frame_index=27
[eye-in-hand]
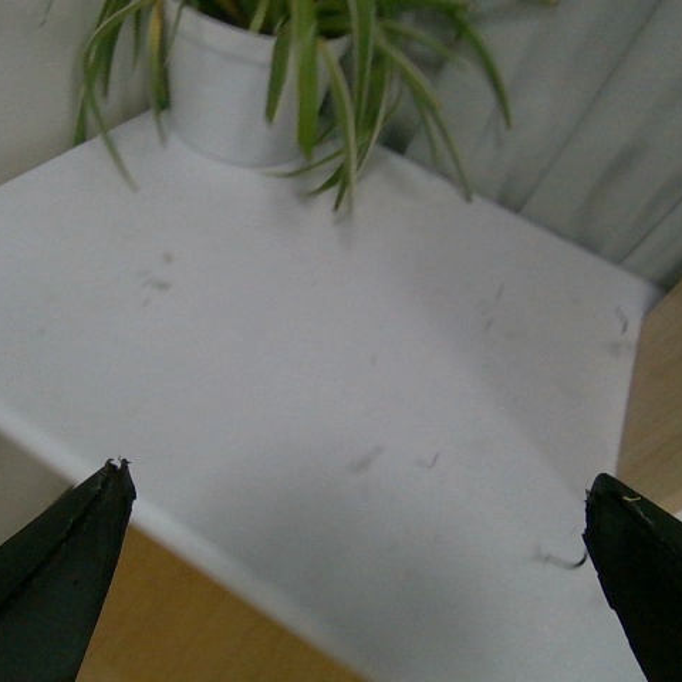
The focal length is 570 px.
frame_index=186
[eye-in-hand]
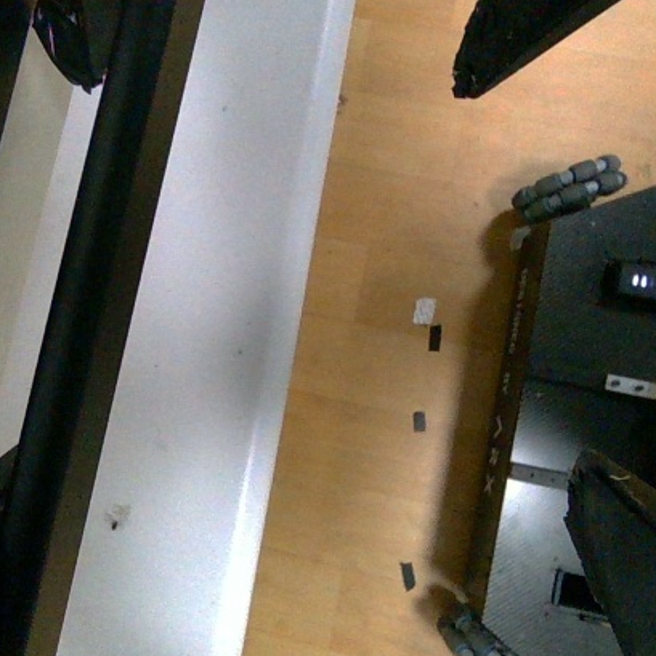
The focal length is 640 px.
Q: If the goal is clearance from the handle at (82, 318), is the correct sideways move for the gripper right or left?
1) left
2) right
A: 2)
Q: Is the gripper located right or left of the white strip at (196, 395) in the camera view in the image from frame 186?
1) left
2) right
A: 2)
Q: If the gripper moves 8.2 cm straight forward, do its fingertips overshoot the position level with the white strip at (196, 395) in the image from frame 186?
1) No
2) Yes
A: 1)
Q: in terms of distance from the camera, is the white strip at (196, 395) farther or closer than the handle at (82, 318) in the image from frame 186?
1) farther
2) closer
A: 1)
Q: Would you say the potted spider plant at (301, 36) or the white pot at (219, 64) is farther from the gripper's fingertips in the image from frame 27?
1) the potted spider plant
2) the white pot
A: 2)
